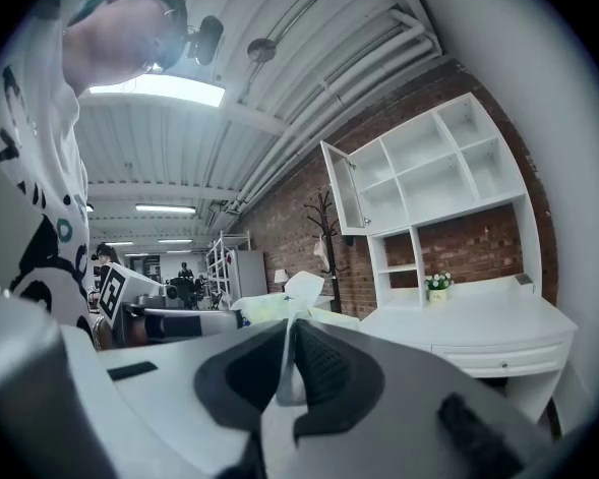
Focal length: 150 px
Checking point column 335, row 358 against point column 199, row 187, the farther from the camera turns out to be point column 199, row 187.
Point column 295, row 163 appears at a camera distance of 2.09 m.
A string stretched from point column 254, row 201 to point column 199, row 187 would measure 1.19 m.
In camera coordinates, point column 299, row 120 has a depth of 1.35 m.
